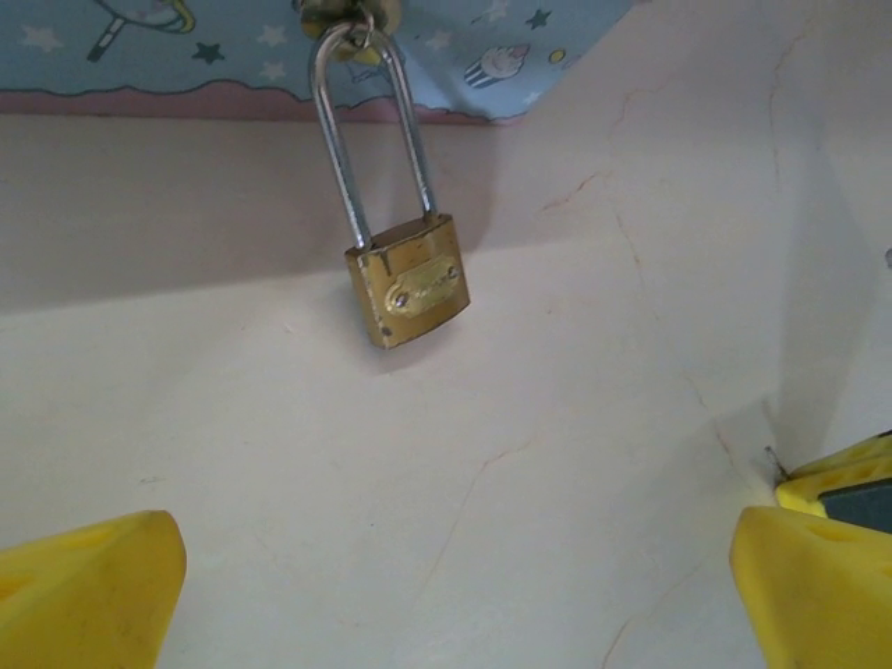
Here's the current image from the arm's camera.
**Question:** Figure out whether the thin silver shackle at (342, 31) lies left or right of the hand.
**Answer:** left

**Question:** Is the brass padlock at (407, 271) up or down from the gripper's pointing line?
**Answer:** up

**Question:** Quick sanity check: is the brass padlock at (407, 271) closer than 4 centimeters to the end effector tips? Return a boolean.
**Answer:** false

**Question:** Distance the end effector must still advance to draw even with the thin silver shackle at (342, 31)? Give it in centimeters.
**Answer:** 6.2

